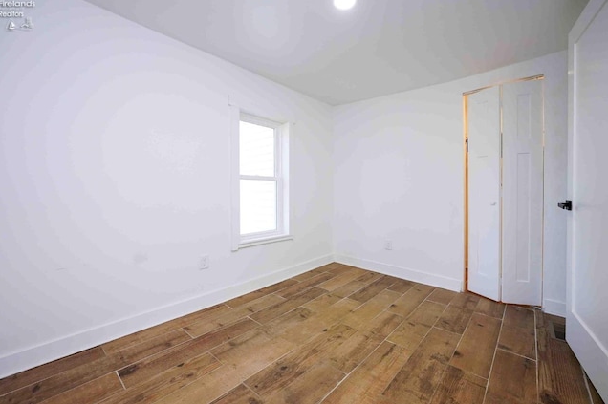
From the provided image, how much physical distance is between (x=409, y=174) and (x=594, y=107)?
1.74 metres

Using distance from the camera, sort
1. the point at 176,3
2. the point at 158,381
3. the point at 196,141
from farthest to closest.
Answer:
the point at 196,141, the point at 176,3, the point at 158,381

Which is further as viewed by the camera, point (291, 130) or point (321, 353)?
point (291, 130)

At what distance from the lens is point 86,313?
1.76 metres

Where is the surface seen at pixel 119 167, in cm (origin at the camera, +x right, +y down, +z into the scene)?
(-137, -26, 189)

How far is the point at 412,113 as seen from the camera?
10.2ft

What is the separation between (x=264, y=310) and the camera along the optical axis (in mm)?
2321

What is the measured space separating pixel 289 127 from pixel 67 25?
6.73 ft

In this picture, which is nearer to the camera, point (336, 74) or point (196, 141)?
point (196, 141)

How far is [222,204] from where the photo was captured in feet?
8.25

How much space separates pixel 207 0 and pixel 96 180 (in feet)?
4.77

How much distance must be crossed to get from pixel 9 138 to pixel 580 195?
11.4 ft

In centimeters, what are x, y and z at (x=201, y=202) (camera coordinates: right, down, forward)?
(-95, 1, 236)

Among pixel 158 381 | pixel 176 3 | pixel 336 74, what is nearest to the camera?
pixel 158 381

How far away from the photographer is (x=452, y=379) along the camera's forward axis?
1469 mm

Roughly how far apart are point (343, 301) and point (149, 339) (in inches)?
65.1

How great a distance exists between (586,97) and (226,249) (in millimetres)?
2895

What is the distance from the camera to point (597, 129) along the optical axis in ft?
4.64

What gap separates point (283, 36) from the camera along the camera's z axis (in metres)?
2.08

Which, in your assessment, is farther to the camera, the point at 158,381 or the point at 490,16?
the point at 490,16

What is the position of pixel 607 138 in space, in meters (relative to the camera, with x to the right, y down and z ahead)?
(1.58, -0.33, 1.32)

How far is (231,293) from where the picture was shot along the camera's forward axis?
101 inches

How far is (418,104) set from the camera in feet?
10.0
